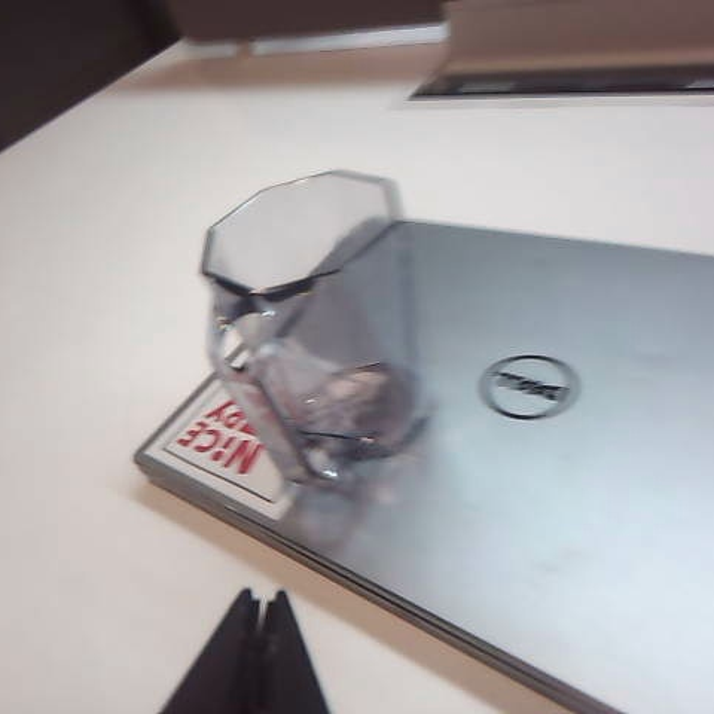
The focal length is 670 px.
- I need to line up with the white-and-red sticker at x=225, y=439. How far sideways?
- 1.8 inches left
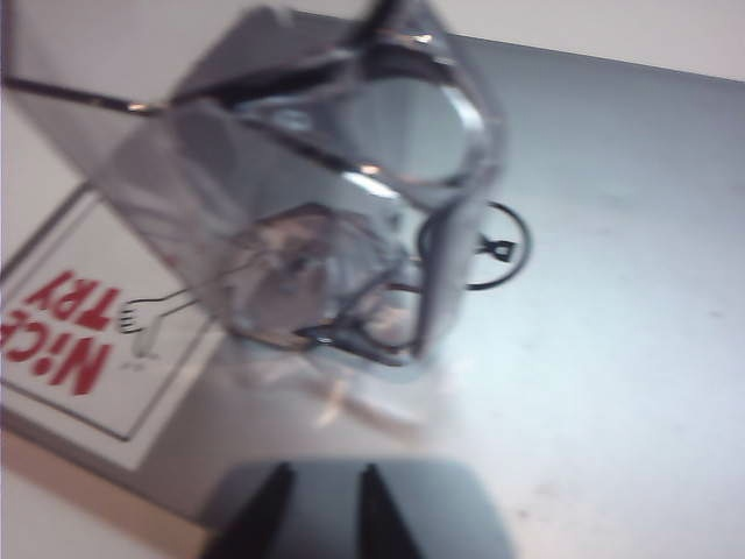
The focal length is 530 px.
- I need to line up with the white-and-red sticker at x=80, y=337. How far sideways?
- 3.7 inches left
